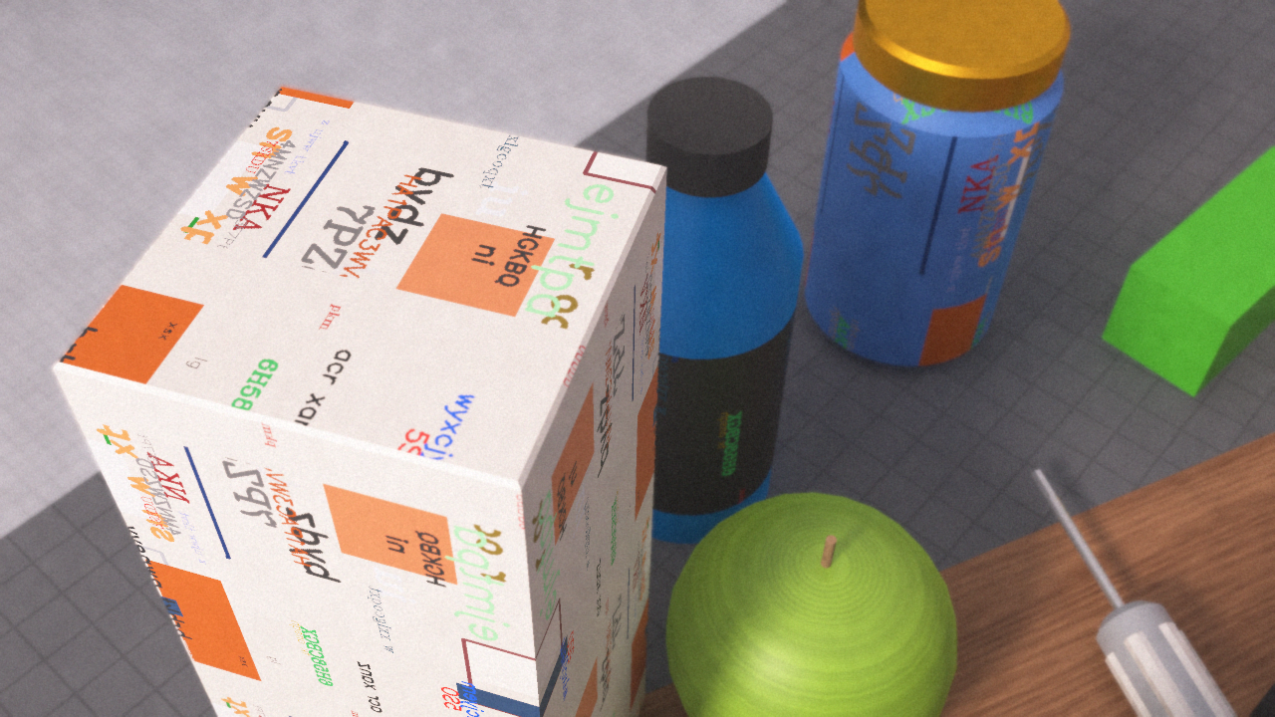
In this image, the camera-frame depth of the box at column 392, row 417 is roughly 185 millimeters.
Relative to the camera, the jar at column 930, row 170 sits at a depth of 380 millimeters.
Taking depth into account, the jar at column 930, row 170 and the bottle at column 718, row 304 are 94 millimeters apart.
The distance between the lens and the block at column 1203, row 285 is 428 millimeters.
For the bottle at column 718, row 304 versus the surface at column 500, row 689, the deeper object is the bottle at column 718, row 304.
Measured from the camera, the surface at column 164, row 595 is 236 millimeters away.
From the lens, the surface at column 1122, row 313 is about 447 millimeters away.
